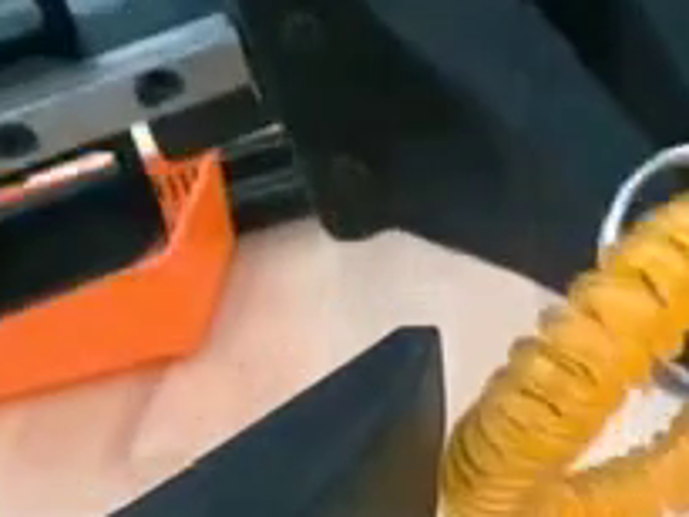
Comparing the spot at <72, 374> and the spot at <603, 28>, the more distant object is the spot at <72, 374>.
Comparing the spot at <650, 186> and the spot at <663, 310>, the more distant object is the spot at <650, 186>.
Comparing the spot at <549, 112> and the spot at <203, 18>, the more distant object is the spot at <203, 18>.
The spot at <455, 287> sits 48.2 cm from the camera.
